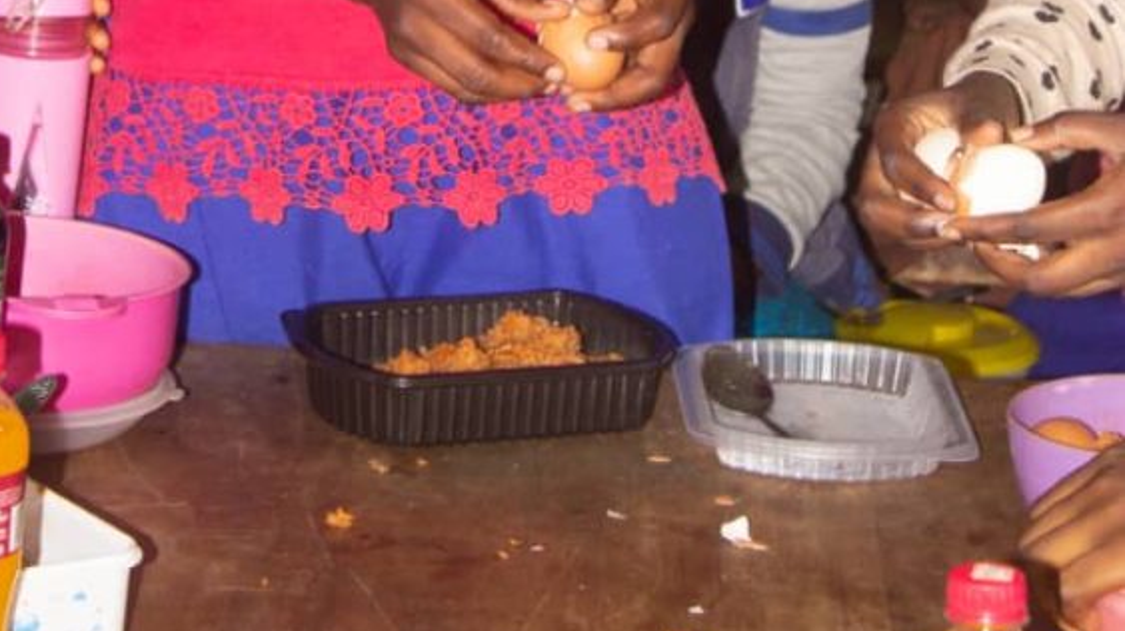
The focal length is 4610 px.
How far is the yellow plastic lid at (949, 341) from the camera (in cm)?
382.3
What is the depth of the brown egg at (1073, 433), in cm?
252.4
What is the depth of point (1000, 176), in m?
2.555
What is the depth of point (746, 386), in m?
2.672
